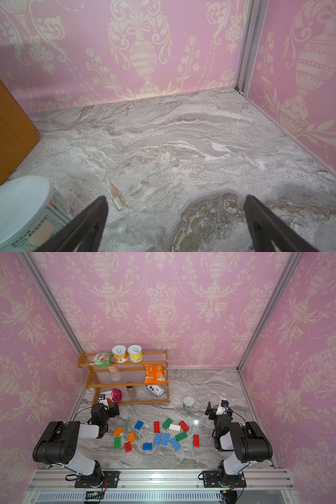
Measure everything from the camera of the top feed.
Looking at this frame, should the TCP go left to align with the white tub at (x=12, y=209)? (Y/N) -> Y
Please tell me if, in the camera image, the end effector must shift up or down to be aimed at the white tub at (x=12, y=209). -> The gripper should go down.
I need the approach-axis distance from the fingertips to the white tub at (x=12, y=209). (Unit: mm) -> Approximately 20 millimetres.
